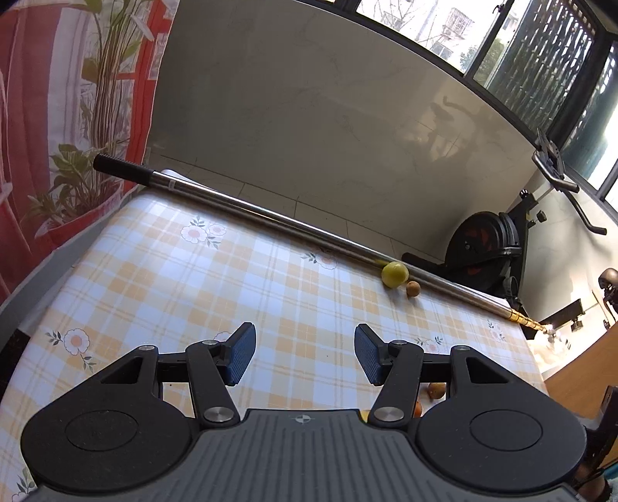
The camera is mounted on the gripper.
* **the exercise bike at 491,247 range from camera (centimetres):** 118.8
* **spatial distance the small brown fruit at 413,289 to the exercise bike at 491,247 (centimetres):** 100.6
* **lens-to-steel pole at 270,220 distance (centimetres):** 46.5
* **est. distance the green-yellow citrus at 395,274 to the checked tablecloth at 162,278 (centimetres):** 35.7
* **Euclidean the steel pole at 270,220–the spot at 238,268 (centimetres):** 11.4
* **nearest to cam (the checked tablecloth at 162,278|the green-yellow citrus at 395,274):** checked tablecloth
* **camera-to-small brown fruit at 413,289 distance (centimetres):** 48.7
